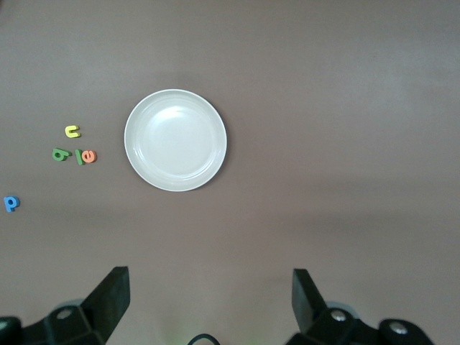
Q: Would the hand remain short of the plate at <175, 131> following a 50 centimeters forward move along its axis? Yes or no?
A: No
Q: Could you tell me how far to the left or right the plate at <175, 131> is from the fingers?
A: With respect to the gripper tips, the lateral displacement of the plate at <175, 131> is 9.9 centimeters left.
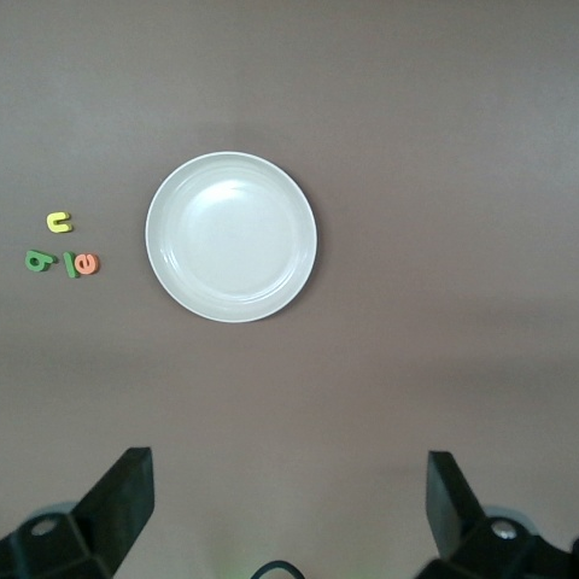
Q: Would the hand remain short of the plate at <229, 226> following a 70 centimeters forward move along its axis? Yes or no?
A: No
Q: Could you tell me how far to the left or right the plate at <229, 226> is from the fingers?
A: With respect to the gripper tips, the lateral displacement of the plate at <229, 226> is 10.0 centimeters left.
